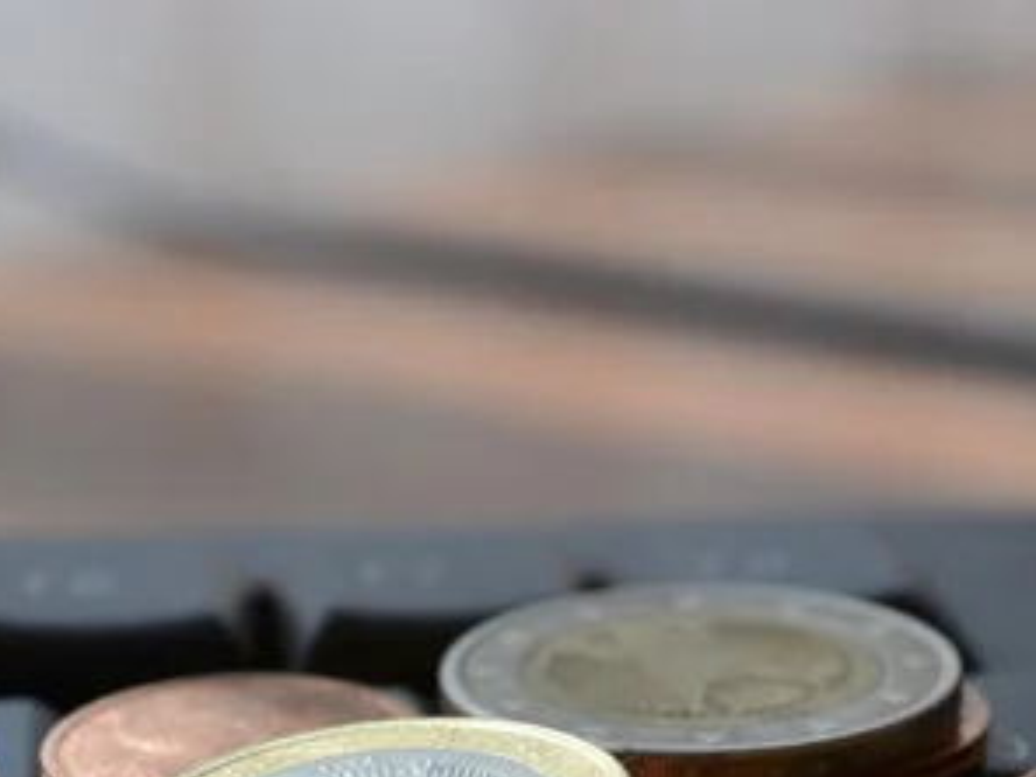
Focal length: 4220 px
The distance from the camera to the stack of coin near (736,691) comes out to 200 millimetres.
